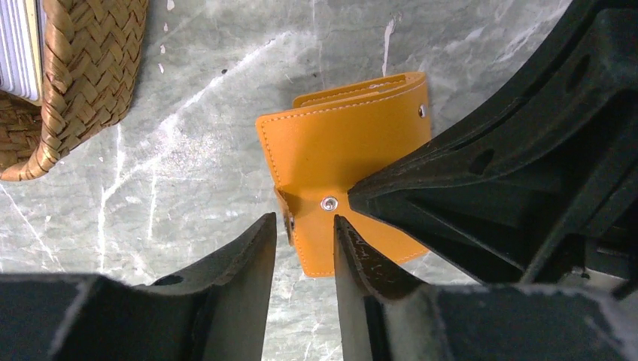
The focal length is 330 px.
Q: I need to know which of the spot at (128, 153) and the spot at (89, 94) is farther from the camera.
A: The spot at (128, 153)
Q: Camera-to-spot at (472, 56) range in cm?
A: 15.9 cm
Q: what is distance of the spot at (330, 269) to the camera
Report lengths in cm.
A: 19.4 cm
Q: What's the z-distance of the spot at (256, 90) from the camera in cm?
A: 16.7 cm
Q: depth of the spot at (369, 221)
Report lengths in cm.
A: 17.5 cm
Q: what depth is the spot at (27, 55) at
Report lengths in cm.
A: 13.1 cm
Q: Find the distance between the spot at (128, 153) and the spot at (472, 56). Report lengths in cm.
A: 19.1 cm
